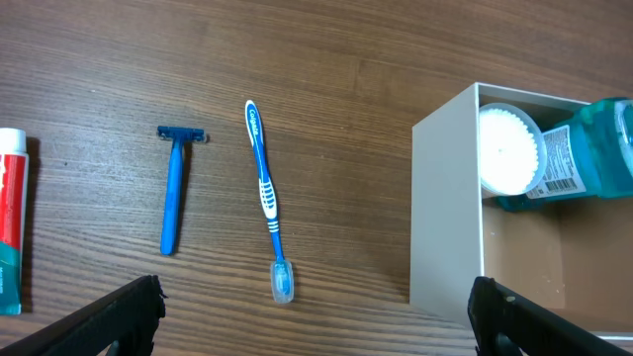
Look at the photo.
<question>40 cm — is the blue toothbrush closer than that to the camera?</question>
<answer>Yes.</answer>
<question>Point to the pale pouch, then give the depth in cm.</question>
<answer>Not in view.</answer>
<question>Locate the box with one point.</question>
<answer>column 446, row 207</answer>
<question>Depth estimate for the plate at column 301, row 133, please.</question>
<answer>Plate not visible.</answer>
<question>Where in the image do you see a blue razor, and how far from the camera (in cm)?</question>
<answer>column 175, row 193, 27 cm</answer>
